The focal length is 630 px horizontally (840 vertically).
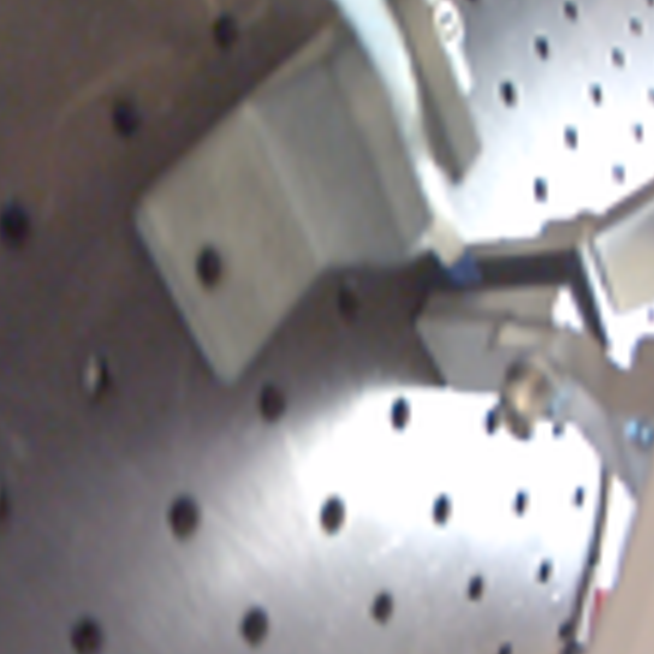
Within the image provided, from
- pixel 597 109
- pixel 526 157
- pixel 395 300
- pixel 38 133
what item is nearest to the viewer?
pixel 38 133

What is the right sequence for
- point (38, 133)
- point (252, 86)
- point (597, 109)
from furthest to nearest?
point (597, 109) → point (252, 86) → point (38, 133)

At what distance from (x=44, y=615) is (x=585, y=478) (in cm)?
17.1

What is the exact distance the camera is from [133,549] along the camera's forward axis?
0.105 meters

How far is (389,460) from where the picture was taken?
0.142 m

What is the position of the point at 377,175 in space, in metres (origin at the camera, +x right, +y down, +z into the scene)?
(0.008, -0.019, 0.101)

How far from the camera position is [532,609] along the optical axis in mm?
180

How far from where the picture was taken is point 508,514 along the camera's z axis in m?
0.171

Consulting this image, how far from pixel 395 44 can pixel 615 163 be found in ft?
0.482

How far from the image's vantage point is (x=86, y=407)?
9.9 centimetres

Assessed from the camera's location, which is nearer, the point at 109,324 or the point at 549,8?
the point at 109,324

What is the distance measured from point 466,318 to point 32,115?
0.284ft

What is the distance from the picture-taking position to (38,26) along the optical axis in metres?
0.092

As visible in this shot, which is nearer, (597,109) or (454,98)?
(454,98)

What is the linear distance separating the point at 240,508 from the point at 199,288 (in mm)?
33

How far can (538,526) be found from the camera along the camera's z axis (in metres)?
0.180

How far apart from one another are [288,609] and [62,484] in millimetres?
52

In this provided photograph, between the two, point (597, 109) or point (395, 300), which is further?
point (597, 109)

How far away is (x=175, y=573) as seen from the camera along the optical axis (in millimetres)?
110

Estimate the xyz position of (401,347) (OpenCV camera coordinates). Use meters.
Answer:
(0.017, 0.004, 0.143)

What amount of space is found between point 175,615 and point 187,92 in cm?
7.3

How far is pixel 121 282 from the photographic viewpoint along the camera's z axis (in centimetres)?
10.3

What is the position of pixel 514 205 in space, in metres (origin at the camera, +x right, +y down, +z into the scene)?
(0.053, -0.026, 0.170)
